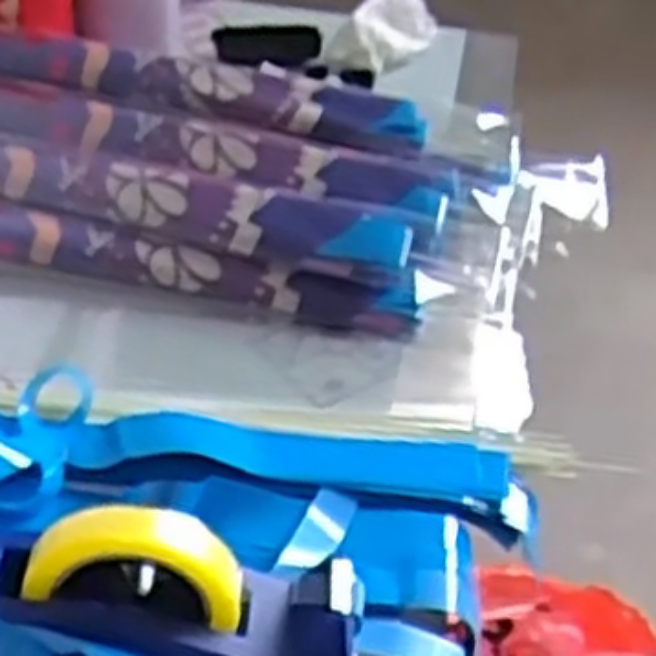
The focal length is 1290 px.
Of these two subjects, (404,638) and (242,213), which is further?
(242,213)

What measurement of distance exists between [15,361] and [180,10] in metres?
0.49

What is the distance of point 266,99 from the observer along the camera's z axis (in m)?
1.15

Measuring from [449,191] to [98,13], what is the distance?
44.9cm

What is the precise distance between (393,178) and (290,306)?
5.88 inches

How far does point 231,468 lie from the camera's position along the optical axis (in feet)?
2.72

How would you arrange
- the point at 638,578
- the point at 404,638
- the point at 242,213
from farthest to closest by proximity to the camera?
1. the point at 638,578
2. the point at 242,213
3. the point at 404,638

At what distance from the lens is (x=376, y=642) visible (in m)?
0.76

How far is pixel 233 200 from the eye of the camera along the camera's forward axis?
1.02m

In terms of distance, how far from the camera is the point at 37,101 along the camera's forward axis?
111.8 cm

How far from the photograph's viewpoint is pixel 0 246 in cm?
101.6

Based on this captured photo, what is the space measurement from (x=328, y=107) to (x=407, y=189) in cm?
14.6

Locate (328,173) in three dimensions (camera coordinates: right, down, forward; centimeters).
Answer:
(0.1, -12.7, 105.8)

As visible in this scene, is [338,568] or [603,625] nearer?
[338,568]

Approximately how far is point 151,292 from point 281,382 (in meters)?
0.13

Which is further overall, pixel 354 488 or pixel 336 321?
pixel 336 321

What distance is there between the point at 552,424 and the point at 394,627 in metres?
1.09

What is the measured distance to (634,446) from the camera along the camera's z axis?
5.921 ft

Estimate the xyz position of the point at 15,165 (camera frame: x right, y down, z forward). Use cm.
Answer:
(-25.4, -13.2, 105.6)

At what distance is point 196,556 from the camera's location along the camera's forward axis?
0.64m

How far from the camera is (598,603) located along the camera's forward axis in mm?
1166

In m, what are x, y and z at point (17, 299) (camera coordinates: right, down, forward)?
(-0.239, -0.022, 1.002)

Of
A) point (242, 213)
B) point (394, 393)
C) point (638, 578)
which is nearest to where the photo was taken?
point (394, 393)
